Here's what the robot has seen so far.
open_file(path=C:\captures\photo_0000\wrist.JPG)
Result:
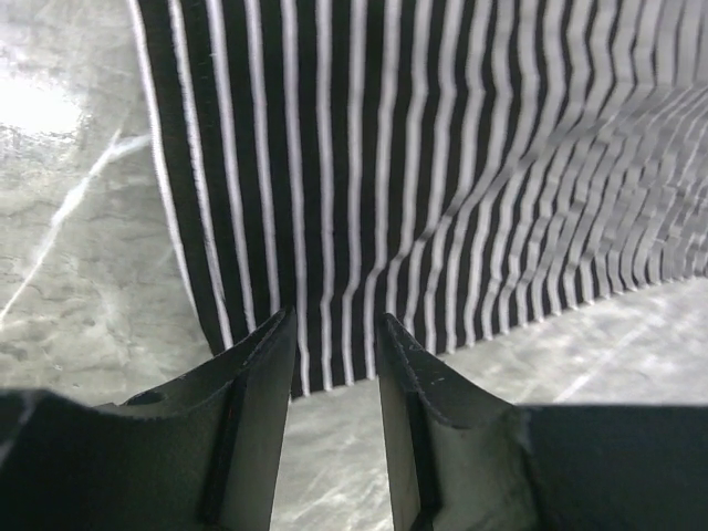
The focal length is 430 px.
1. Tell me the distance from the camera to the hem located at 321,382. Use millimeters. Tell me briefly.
192 mm, roughly.
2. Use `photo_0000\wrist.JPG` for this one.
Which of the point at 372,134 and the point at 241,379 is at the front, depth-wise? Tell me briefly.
The point at 241,379 is nearer.
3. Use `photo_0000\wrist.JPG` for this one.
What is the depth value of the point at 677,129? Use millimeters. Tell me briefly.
185 mm from the camera.
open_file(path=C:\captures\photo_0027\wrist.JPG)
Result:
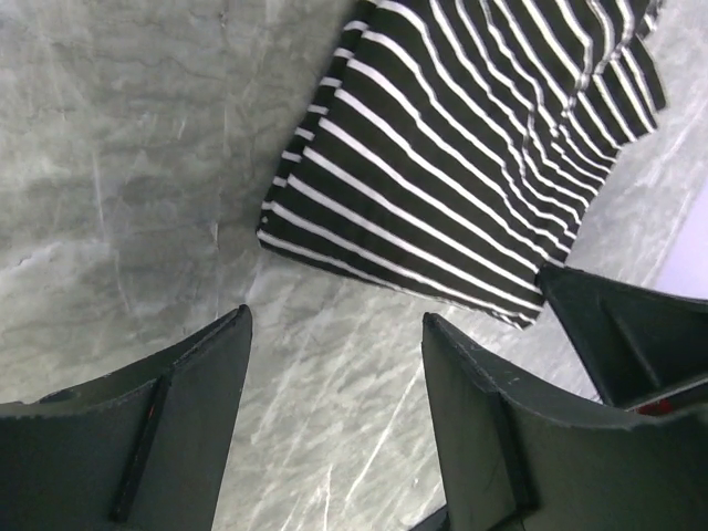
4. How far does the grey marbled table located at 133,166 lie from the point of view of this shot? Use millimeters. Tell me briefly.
It's 127 mm away.
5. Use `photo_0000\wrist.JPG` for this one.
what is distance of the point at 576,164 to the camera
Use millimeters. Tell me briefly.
Looks like 179 mm.
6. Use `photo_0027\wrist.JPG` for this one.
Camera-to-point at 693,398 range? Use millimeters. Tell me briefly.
It's about 195 mm away.
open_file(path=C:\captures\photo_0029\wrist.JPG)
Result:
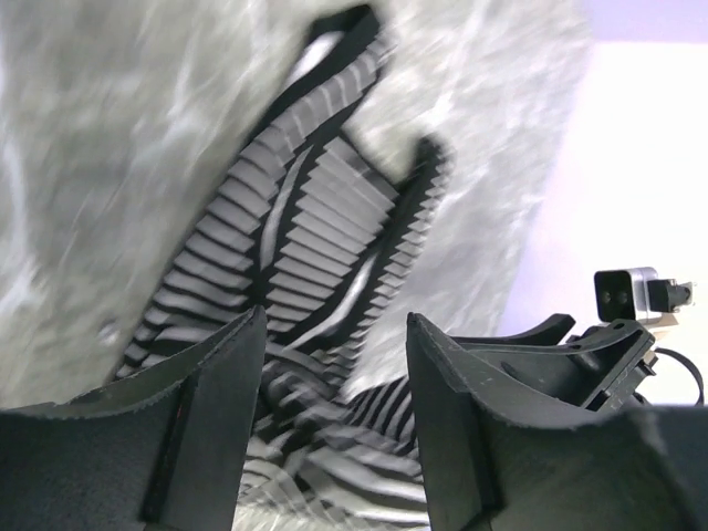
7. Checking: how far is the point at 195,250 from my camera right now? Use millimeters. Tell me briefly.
Roughly 206 mm from the viewpoint.
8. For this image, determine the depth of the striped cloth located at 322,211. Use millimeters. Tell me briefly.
Somewhere near 266 mm.
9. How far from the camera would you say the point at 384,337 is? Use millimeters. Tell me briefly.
394 mm or so.
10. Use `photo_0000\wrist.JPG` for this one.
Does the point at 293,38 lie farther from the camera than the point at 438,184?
nope
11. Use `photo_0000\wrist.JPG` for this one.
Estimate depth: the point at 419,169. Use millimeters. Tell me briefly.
Looks like 153 mm.
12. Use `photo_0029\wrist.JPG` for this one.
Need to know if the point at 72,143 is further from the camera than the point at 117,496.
yep
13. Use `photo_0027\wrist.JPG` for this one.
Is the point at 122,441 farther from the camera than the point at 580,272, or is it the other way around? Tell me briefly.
Farther: the point at 580,272
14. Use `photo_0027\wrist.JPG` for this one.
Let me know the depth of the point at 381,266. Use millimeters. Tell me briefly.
Roughly 192 mm.
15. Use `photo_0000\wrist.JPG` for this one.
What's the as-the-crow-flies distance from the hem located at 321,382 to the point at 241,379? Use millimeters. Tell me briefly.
The distance is about 110 mm.
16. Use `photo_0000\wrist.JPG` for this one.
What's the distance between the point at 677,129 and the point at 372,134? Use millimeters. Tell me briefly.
Estimated: 142 mm.
